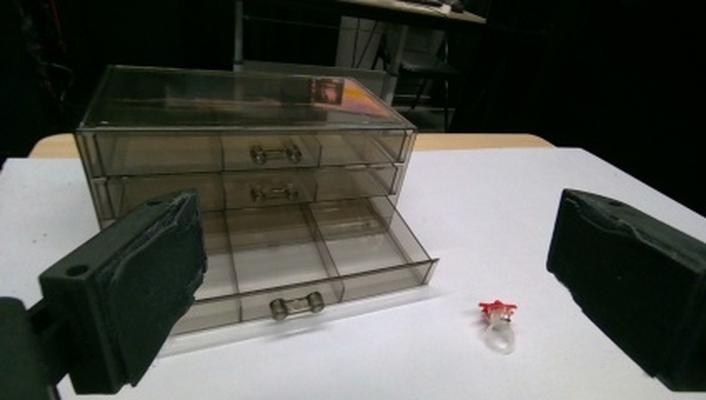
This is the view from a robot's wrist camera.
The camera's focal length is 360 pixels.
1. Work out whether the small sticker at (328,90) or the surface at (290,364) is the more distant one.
small sticker at (328,90)
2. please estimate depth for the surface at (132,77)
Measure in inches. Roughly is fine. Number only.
12
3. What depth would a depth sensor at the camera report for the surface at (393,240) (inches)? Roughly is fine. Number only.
13
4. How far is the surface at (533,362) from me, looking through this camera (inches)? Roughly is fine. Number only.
10
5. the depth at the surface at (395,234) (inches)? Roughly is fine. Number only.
13
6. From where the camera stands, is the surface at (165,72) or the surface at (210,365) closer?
surface at (210,365)
